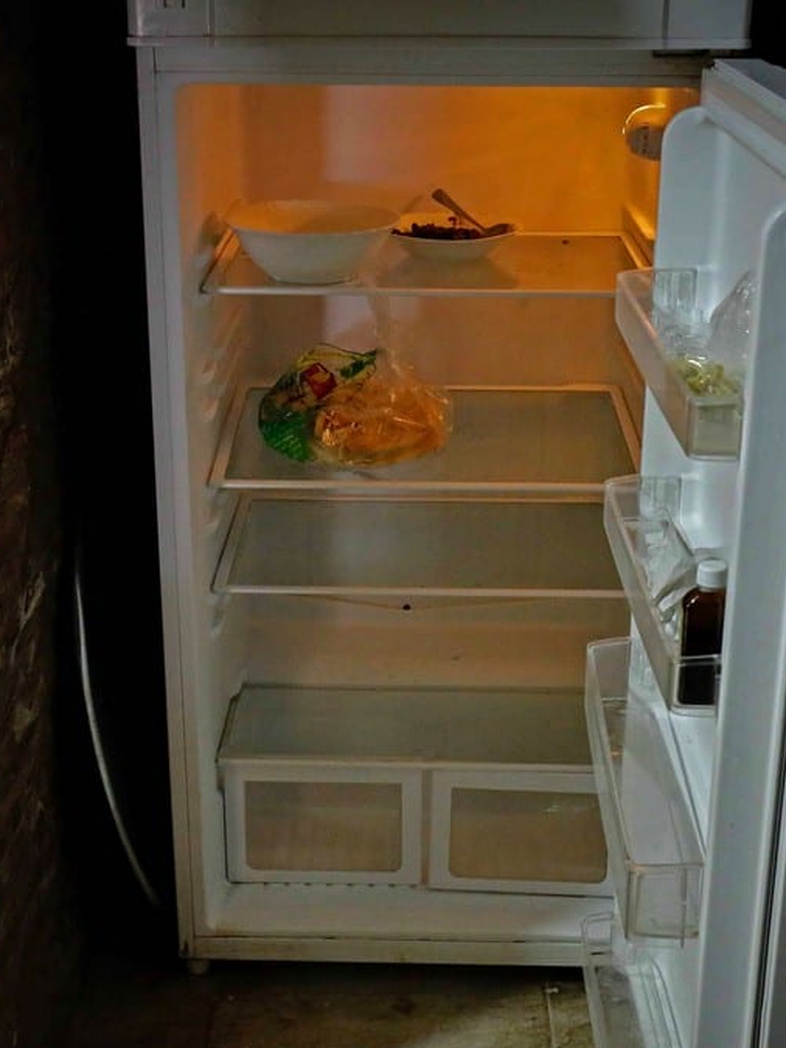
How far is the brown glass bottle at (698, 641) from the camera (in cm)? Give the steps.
Edges: (706, 557), (695, 707)
Real size ≈ 16.0 cm
Size in the image = sqrt((706 - 695)^2 + (707 - 557)^2) = 150 px
Focal length ≈ 1720 px
Distance = focal length * real size / size in the image = 1720 * 16.0 / 150 = 183.5 cm
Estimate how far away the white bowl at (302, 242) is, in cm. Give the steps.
Edges: (227, 221), (397, 221)
Real size ≈ 25.0 cm
Size in the image = 397 - 227 = 170 px
Distance = focal length * real size / size in the image = 1720 * 25.0 / 170 = 252.9 cm
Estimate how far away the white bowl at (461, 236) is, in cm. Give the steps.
Edges: (392, 230), (509, 240)
Real size ≈ 18.4 cm
Size in the image = sqrt((509 - 392)^2 + (240 - 230)^2) = 117 px
Distance = focal length * real size / size in the image = 1720 * 18.4 / 117 = 270.5 cm
